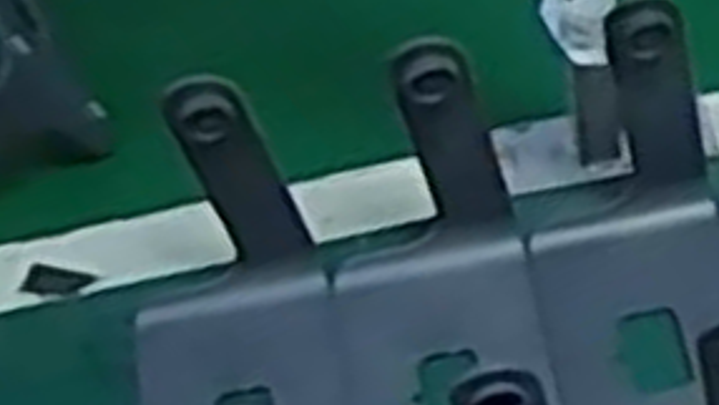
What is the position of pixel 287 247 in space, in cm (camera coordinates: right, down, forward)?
(-3.1, 2.0, 82.0)

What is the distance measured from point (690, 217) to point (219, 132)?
0.214 metres

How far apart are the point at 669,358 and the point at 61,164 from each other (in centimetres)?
30.5

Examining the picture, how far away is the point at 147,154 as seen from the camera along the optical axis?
88.4 centimetres

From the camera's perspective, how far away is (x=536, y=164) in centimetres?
84.6

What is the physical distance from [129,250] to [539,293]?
7.68 inches

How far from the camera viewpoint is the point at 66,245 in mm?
861

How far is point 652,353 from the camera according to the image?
2.530 ft

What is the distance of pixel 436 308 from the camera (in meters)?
0.788

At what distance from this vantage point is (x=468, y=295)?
31.11 inches

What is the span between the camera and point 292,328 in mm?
798

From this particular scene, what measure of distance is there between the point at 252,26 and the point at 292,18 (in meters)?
0.023

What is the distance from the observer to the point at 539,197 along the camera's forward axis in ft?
2.719

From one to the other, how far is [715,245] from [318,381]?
0.182 meters

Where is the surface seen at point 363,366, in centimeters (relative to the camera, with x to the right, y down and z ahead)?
(0.2, 6.9, 78.0)

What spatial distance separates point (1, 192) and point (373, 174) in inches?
6.98

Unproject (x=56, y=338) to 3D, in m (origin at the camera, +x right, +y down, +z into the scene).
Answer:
(-0.132, 0.060, 0.827)

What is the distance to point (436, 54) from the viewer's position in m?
0.713
